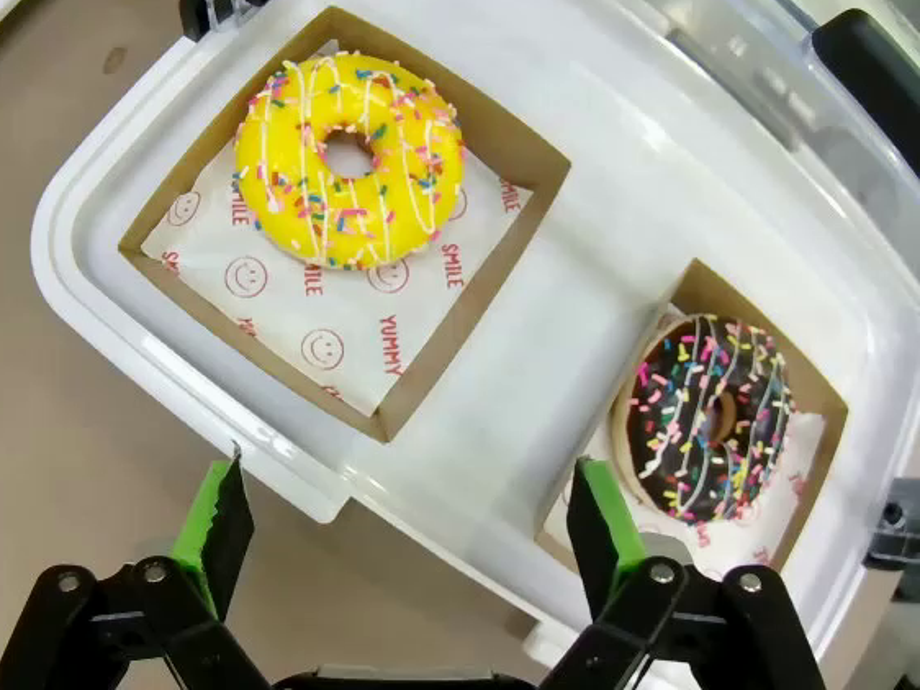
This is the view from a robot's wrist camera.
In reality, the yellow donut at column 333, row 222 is 9.0 centimeters wide.
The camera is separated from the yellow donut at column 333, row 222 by 22.0 centimeters.
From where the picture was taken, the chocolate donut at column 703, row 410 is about 22.0 centimeters away.
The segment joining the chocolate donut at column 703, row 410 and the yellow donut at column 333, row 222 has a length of 16.8 centimeters.
